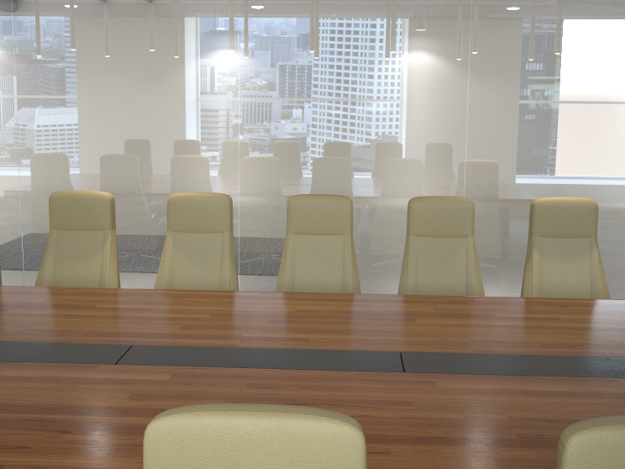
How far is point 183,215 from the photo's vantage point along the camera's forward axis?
4906 mm

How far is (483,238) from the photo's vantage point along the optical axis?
6629 millimetres

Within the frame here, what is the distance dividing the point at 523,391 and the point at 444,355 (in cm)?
48

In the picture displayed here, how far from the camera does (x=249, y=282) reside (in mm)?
6806

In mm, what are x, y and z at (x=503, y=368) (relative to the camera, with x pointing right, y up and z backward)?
(809, -566, -3176)

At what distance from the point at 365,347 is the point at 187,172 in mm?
3661

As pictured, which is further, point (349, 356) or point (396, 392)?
point (349, 356)

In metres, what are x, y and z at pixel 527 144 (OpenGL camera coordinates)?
(1.87, 0.78, -6.47)

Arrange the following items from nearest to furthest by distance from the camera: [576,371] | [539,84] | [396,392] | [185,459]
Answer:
[185,459] < [396,392] < [576,371] < [539,84]

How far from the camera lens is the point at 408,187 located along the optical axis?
6580mm

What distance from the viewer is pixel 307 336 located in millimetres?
3578

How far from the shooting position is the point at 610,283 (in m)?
6.65

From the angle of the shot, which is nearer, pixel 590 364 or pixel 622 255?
pixel 590 364

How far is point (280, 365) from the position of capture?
10.5ft

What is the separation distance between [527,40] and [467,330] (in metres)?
3.54

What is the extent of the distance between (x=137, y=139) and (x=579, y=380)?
468cm

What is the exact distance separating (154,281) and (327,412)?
5.57m

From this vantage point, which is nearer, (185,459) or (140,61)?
(185,459)

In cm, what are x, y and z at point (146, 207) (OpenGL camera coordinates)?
(-150, 25, -673)

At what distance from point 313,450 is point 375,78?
17.4 ft

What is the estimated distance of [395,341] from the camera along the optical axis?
352 centimetres

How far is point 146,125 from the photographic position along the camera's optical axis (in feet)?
21.7

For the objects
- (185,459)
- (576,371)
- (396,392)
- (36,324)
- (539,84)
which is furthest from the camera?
(539,84)
